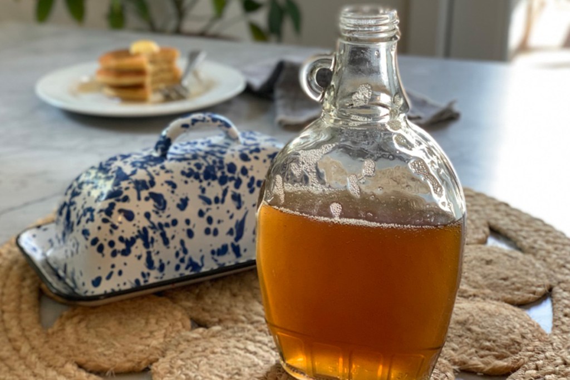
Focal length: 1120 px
A grasp on the pancake @ (138, 70) requires a jaw opening of about 0.10 m.
The distance of the white plate @ (107, 105) from the gray cloth napkin @ (310, 109) is about 0.24 m.
Measured point to point, the fork @ (183, 83) and the pancake @ (138, 70) are 0.06 m apart.
The longest side of the white plate is approximately 0.25 m.
